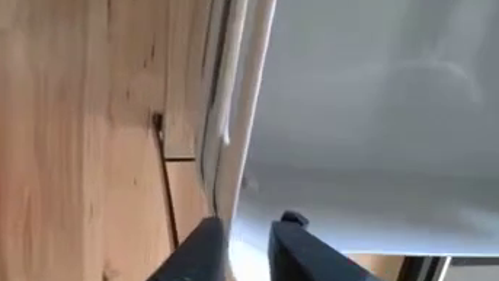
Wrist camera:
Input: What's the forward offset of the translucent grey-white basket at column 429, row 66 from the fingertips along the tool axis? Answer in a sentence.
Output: Along the tool axis, the translucent grey-white basket at column 429, row 66 sits beyond the tool tip by 19.1 centimetres.
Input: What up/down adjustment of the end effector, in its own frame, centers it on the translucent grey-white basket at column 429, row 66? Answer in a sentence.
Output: For the arm to point straight at the translucent grey-white basket at column 429, row 66, its up/down shift in the gripper's own frame is 0.7 centimetres up.
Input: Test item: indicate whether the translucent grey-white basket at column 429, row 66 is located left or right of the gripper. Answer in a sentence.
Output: From the hand's current position, the translucent grey-white basket at column 429, row 66 is to the right.
